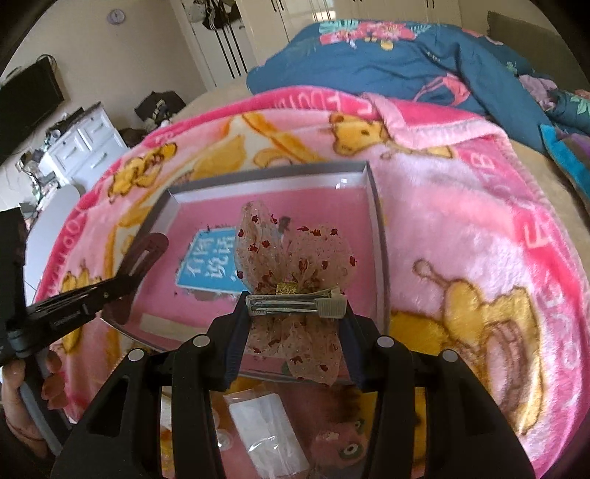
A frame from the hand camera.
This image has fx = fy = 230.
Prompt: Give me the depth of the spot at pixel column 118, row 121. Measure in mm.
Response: 1340 millimeters

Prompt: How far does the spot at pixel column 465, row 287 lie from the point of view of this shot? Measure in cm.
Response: 16.0 centimeters

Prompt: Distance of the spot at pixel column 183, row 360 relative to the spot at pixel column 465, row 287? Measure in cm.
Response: 21.8 centimeters

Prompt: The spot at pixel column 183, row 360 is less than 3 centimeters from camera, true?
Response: no

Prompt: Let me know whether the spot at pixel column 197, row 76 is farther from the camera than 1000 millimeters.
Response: yes

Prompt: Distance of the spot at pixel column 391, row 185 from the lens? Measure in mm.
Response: 249 millimeters

